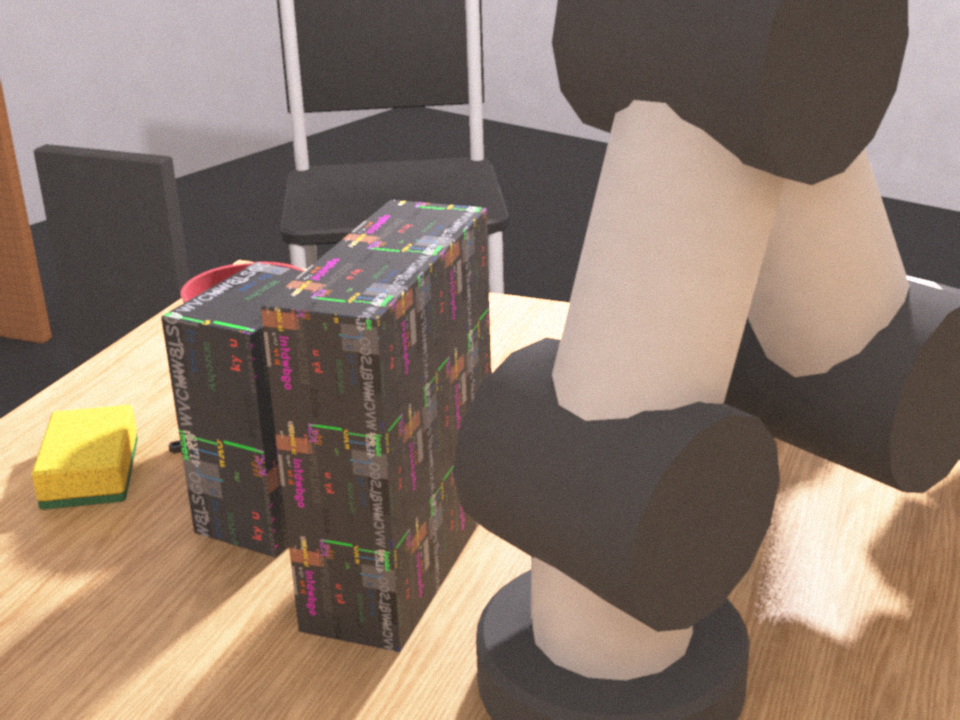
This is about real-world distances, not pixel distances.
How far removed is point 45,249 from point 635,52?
3.40 metres

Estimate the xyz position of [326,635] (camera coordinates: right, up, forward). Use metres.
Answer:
(-0.084, -0.151, 0.699)

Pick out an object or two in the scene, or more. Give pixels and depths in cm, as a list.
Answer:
- sponge [86, 457]: 82.9 cm

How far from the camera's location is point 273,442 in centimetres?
74.4

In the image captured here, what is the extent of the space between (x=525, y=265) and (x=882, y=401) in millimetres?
2837

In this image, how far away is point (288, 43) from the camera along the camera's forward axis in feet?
8.59

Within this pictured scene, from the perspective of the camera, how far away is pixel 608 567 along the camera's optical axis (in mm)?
547

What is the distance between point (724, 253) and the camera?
1.790ft

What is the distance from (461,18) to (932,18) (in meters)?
1.62

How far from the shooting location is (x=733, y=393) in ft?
2.25

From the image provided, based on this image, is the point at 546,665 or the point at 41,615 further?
the point at 41,615

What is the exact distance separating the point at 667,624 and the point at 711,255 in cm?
16.7

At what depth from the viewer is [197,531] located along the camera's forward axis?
2.606 ft

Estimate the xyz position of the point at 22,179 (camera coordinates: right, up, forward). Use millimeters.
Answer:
(-1367, 539, 3797)

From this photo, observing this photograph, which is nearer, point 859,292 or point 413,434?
point 859,292

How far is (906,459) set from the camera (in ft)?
2.08

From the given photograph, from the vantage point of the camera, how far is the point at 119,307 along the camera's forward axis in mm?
2400

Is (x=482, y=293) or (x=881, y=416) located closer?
(x=881, y=416)
